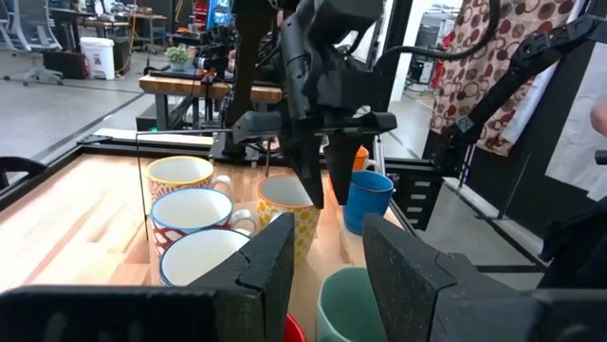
Operator: If the image is revealed gradually from the bottom up, which of the teal-green mug at <348, 319> or the blue mug at <363, 195> appears last?
Robot: The blue mug
Operator: When the yellow-rimmed mug at <175, 172> is pulled away from the blue mug at <363, 195>, which side of the yellow-rimmed mug at <175, 172> goes last, right or left?
Robot: Right
Operator: Suppose the picture is mirrored top-to-bottom. Is the teal-green mug at <348, 319> then to the left or right of the yellow-rimmed mug at <175, 172>?
Robot: Right
Operator: Should a hand pushing the blue mug at <363, 195> toward the gripper rest on its left side, camera's view?
Robot: No
